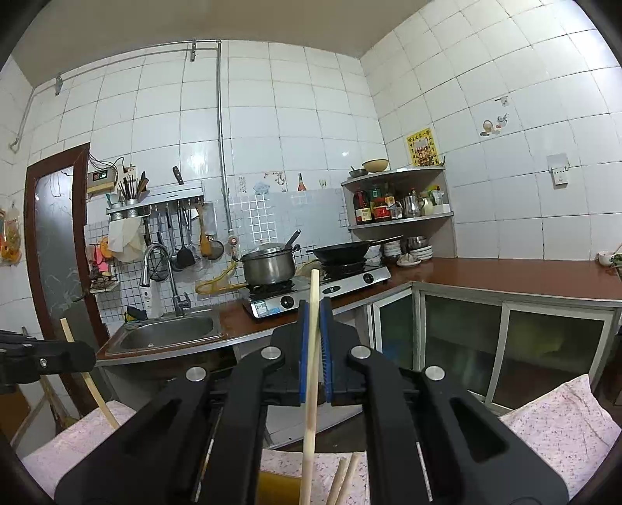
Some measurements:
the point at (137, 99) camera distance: 104.7 cm.
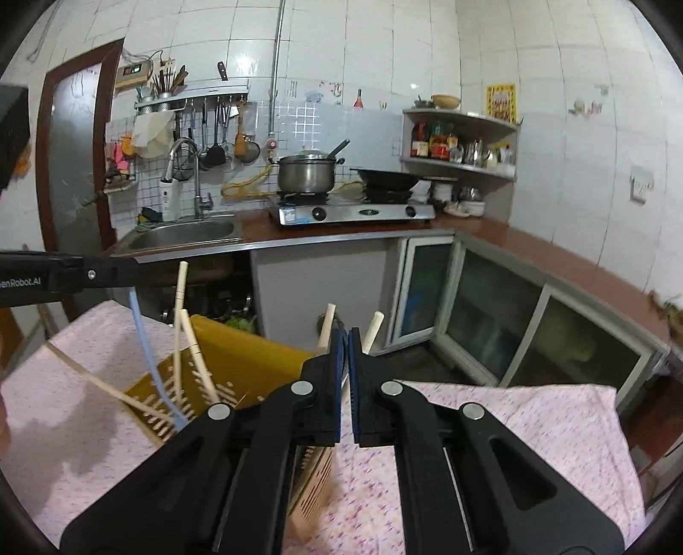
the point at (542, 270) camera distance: 75.6 cm.
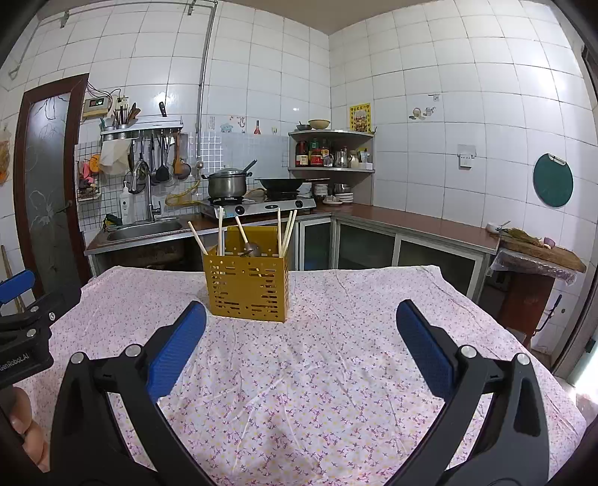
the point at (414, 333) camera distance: 8.6 cm.
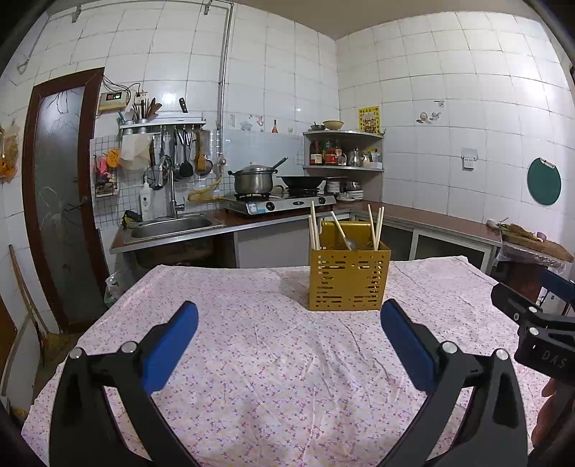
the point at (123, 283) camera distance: 106.4 cm.
